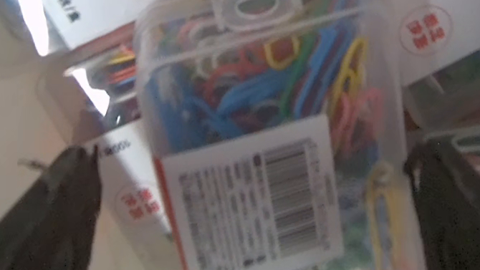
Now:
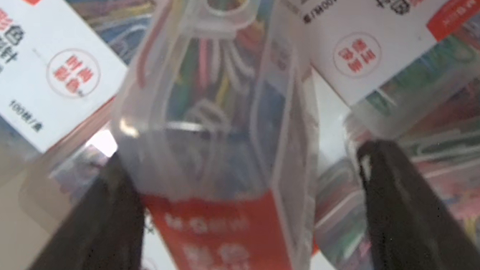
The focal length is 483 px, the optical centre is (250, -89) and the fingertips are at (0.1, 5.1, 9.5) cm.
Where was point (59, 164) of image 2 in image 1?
[80, 68]
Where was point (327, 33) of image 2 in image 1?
[401, 0]
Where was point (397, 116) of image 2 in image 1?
[444, 104]
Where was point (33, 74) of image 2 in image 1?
out of view
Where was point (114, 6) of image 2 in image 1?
out of view
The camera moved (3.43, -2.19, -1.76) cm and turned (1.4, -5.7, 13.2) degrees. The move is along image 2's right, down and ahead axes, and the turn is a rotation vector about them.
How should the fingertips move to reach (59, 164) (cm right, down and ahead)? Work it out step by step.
Same point in image 1: (80, 68)
Lens distortion: small
With the camera's turn undone = (80, 68) rotated by (-1.4, 5.7, -13.2) degrees = (171, 106)
Disparity in x = 171 - 59 = 112 px
Pixels from centre = 171 - 250 = -79 px
Depth = (focal length * move right - pixels from centre * move ahead) / disparity = (483 * 3.43 - (-79) * (-1.76)) / 112 = (1656.69 - 139.04) / 112 = 1517.65 / 112 = 13.6 cm
Right of the camera: about -5.4 cm
Down from the camera: about 6.7 cm
Offset = (right, down, depth) - fingertips = (-5.4, 6.7, 13.6) - (0.1, 5.1, 9.5) = (-5.5, 1.6, 4.1) cm
Between the fingers? no
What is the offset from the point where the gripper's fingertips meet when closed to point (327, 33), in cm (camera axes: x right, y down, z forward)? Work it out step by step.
Same point in image 1: (401, 0)
Lens distortion: small
With the camera's turn undone = (401, 0) rotated by (-1.4, 5.7, -13.2) degrees = (475, -28)
Disparity in x = 475 - 327 = 148 px
Pixels from centre = 475 - 250 = 225 px
Depth = (focal length * move right - pixels from centre * move ahead) / disparity = (483 * 3.43 - 225 * (-1.76)) / 148 = (1656.69 - (-396)) / 148 = 2052.69 / 148 = 13.9 cm
Right of the camera: about 2.2 cm
Down from the camera: about 3.3 cm
Offset = (right, down, depth) - fingertips = (2.2, 3.3, 13.9) - (0.1, 5.1, 9.5) = (2.1, -1.8, 4.4) cm
Between the fingers? no
